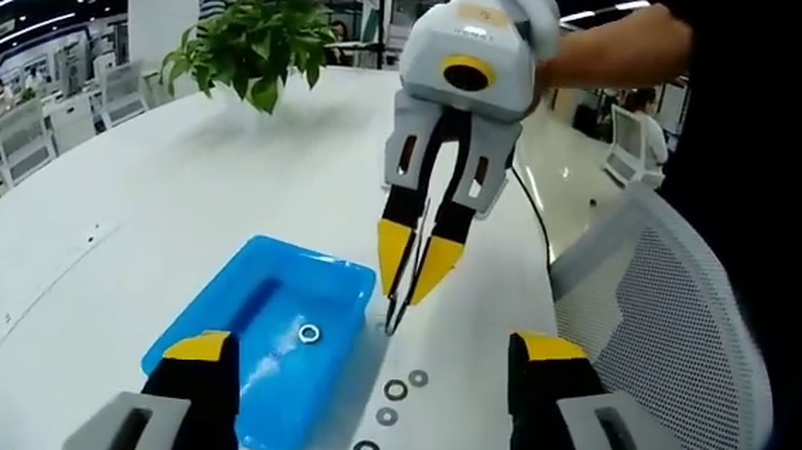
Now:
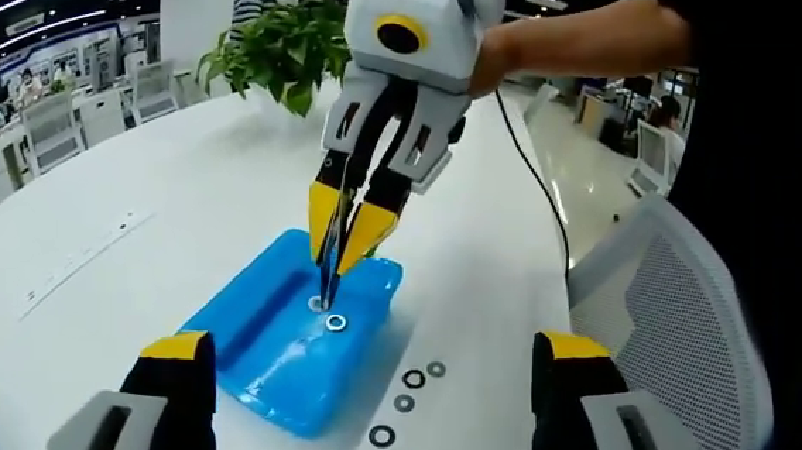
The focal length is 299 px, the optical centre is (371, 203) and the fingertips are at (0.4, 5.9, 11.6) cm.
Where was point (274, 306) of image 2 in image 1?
[245, 318]
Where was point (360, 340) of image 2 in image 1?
[338, 353]
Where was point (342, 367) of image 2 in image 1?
[320, 382]
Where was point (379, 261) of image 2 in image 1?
[350, 267]
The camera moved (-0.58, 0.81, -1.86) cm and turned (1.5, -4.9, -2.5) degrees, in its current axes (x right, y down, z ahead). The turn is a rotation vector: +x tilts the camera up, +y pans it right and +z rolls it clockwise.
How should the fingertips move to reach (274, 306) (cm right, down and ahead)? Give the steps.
Same point in image 1: (245, 318)
Lens distortion: too large to triangulate
Depth ≈ 26.3 cm
Right of the camera ≈ -9.3 cm
Down from the camera ≈ 9.9 cm
From the fingertips = (right, down, depth) - fingertips = (-9.3, 9.9, 26.3) - (0.4, 5.9, 11.6) = (-9.7, 4.0, 14.7) cm
If I closed now, would that point be between the fingertips? no
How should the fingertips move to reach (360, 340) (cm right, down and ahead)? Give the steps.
Same point in image 1: (338, 353)
Lens distortion: too large to triangulate
Depth ≈ 19.6 cm
Right of the camera ≈ -0.8 cm
Down from the camera ≈ 9.8 cm
From the fingertips = (right, down, depth) - fingertips = (-0.8, 9.8, 19.6) - (0.4, 5.9, 11.6) = (-1.2, 3.9, 8.0) cm
If I closed now, would that point be between the fingertips? no
